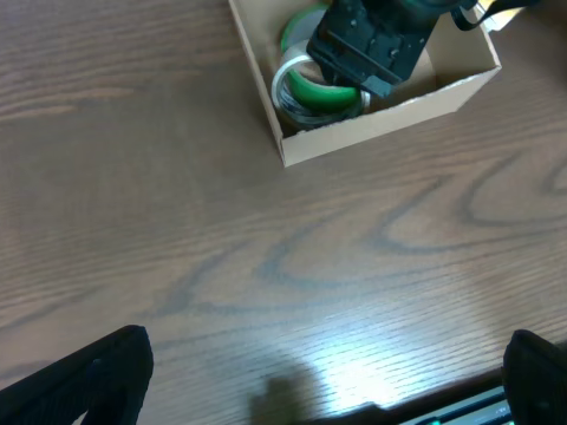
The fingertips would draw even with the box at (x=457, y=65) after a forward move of 32.4 cm.
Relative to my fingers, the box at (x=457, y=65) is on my right.
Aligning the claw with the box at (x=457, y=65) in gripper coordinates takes 12.8 cm to the right and 3.8 cm up.
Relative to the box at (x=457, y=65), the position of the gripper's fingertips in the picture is lower.
